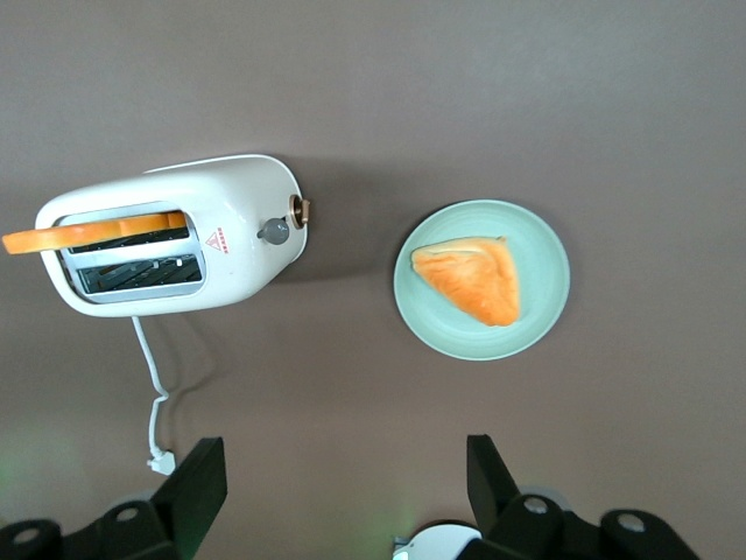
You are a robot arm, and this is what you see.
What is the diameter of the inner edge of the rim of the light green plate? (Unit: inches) ~8 in.
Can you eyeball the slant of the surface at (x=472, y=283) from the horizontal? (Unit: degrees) ~7 deg.
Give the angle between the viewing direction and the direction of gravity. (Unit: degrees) ~21 deg.
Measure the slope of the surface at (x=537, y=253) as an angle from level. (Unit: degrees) ~9 deg.
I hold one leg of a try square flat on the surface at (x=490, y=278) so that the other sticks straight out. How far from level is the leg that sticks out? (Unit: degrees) ~64 deg.
